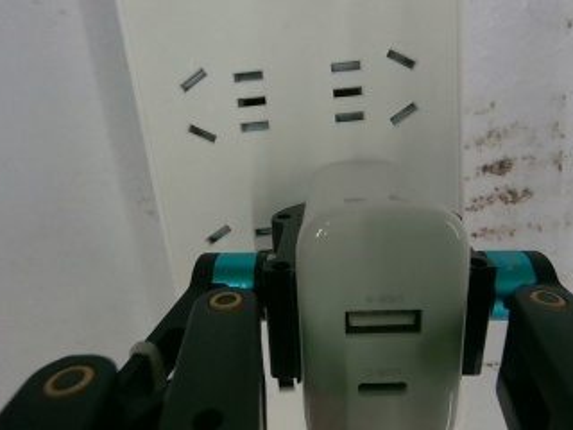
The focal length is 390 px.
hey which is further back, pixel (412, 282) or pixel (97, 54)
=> pixel (97, 54)
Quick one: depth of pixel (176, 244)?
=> 11.4cm
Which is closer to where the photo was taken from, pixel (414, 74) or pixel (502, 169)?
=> pixel (414, 74)
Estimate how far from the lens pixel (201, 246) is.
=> 11.4cm
